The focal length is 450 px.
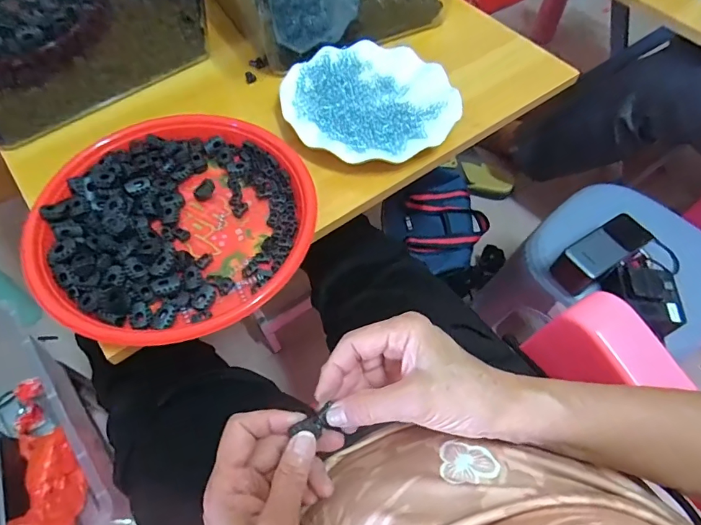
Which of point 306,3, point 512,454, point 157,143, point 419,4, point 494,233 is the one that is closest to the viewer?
point 512,454

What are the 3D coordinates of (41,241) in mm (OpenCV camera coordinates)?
(-260, -18, 374)

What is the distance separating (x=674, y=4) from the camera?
0.651m

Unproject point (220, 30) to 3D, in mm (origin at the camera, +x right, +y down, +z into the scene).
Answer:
(-166, -298, 570)

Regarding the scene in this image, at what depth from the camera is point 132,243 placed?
38.1cm

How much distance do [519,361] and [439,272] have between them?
18.56 inches

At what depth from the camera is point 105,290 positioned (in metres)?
0.356

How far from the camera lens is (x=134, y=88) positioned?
0.508m

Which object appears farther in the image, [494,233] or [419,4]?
[494,233]

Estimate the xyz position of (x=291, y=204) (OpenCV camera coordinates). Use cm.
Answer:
(-5.5, -5.4, 41.6)

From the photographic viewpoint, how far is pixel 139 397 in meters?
0.466

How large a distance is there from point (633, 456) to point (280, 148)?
0.371m

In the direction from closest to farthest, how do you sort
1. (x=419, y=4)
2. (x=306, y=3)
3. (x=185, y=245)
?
(x=185, y=245), (x=306, y=3), (x=419, y=4)

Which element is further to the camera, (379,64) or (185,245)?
(379,64)

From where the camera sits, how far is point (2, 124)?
0.441m

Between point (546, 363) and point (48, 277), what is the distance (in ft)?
1.461

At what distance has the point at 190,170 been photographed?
0.435 metres

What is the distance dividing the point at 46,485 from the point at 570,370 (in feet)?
1.913

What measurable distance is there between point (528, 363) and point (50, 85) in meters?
0.558

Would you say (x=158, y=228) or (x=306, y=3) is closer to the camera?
(x=158, y=228)

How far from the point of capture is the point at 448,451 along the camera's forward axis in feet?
0.964

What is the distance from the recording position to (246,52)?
0.552m

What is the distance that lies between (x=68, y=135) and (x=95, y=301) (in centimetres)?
22.6
